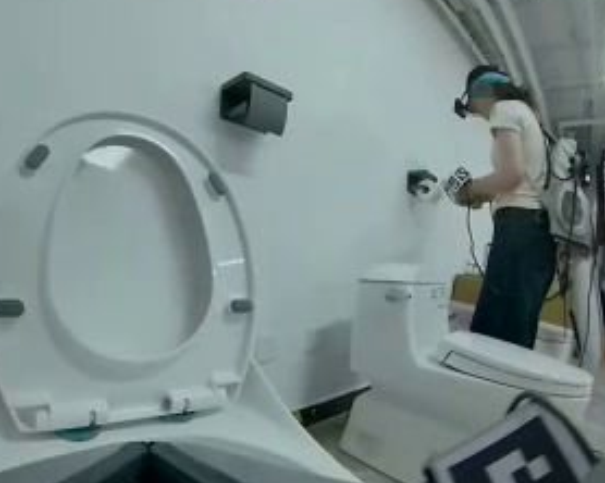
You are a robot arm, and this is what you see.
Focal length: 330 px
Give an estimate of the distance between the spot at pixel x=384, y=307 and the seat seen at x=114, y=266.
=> 821 millimetres
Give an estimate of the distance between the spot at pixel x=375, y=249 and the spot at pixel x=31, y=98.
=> 1319 millimetres
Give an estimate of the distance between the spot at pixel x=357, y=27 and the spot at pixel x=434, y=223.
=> 1069 millimetres
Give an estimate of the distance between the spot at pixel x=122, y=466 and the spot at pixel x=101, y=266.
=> 341 millimetres
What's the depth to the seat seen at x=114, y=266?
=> 362 millimetres
